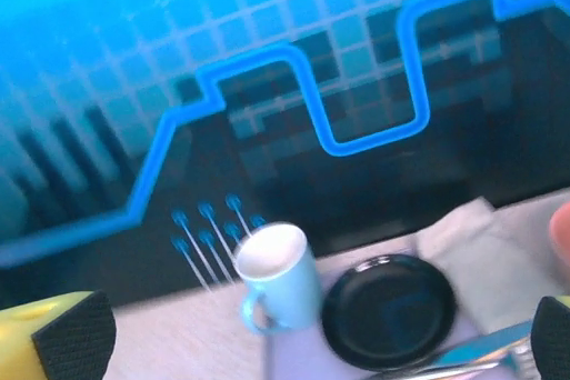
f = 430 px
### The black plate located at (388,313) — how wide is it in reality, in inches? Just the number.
5.6

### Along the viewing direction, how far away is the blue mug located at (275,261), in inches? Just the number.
19.8

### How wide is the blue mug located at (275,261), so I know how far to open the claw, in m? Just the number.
0.081

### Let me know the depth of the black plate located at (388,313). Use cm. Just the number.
46.8

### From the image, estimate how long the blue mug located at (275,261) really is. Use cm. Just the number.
11.9

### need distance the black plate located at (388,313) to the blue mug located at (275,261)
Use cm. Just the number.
13.9

